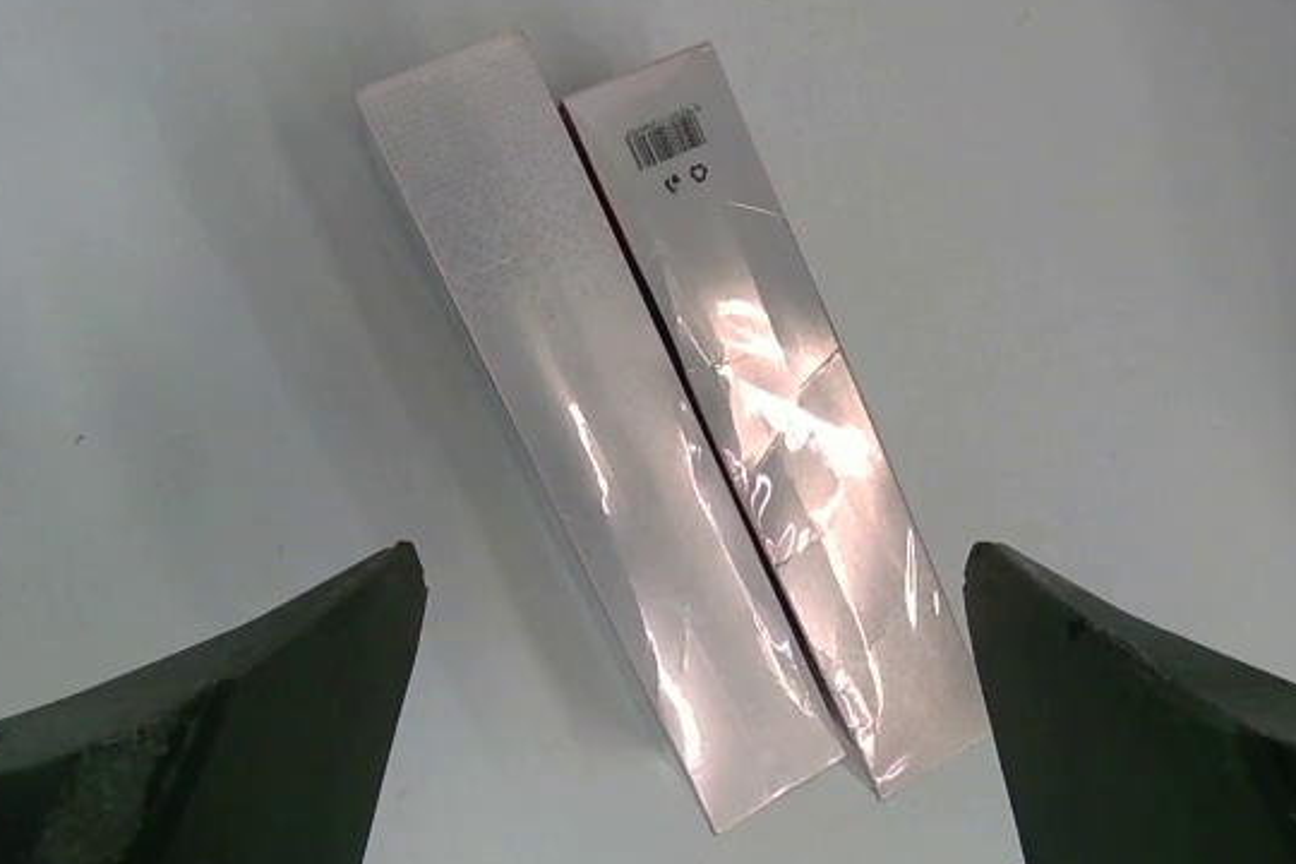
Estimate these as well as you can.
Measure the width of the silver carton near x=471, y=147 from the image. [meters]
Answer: Around 0.040 m
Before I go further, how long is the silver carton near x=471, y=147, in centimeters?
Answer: Around 19.5 cm
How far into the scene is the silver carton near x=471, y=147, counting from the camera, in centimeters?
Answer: Around 21.2 cm
